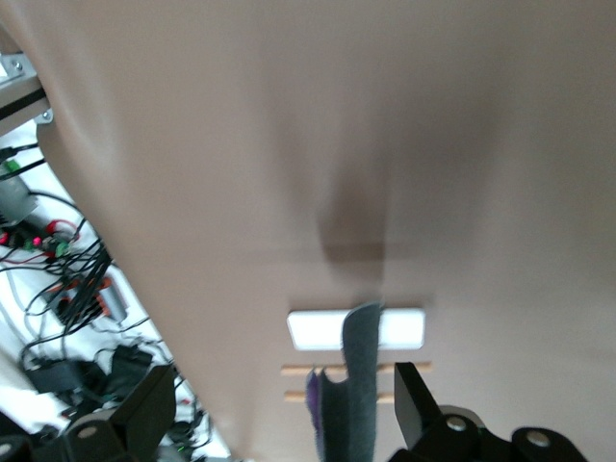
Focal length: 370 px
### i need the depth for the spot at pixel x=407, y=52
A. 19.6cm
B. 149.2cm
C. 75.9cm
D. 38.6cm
D. 38.6cm

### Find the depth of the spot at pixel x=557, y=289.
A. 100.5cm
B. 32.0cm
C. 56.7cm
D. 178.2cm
C. 56.7cm

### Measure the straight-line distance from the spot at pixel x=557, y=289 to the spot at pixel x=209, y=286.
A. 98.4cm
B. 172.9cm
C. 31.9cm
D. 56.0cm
D. 56.0cm

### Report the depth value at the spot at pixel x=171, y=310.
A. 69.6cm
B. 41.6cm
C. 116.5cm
A. 69.6cm

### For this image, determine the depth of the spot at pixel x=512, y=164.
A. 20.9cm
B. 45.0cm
B. 45.0cm

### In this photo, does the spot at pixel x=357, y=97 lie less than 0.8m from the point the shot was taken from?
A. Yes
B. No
A. Yes

